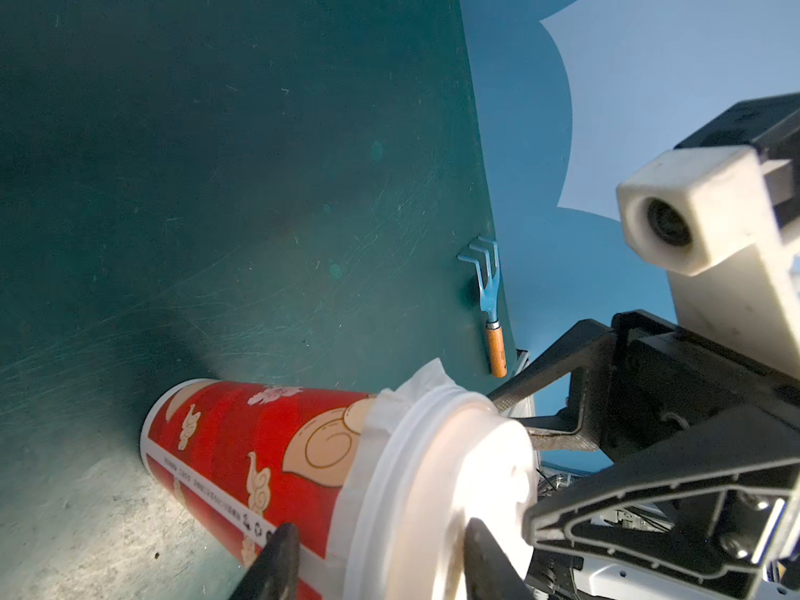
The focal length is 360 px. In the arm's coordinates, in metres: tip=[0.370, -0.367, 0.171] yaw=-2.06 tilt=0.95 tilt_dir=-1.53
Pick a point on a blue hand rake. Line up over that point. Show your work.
Blue hand rake: at (484, 287)
Going straight down, the gripper lands at: (381, 524)
Error right in the picture ≈ 0.396 m
Error up in the picture ≈ 0.074 m
Picture right, in the arm's axes = (cos(yaw), sin(yaw)) = (cos(-2.06), sin(-2.06)) = (-0.470, -0.883)
Picture up, in the arm's axes = (-sin(yaw), cos(yaw)) = (0.883, -0.470)
Move = error right · picture right + error up · picture up = 0.396 · (-0.470, -0.883) + 0.074 · (0.883, -0.470) = (-0.121, -0.384) m
Target = tip + move = (0.370, -0.367) + (-0.121, -0.384) = (0.249, -0.751) m
Distance to move = √((-0.121)² + (-0.384)²) = 0.403 m
Lined up before moving (within 0.02 m)? 0.403 ≥ 0.02, so no
